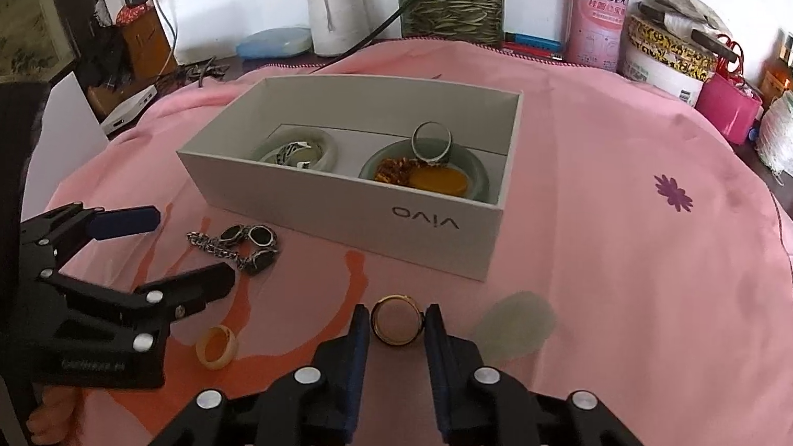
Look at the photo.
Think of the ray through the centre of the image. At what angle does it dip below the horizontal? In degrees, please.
50
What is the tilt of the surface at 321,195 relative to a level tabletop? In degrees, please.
89
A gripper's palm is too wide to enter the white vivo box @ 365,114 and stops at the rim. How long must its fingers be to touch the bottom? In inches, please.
1.7
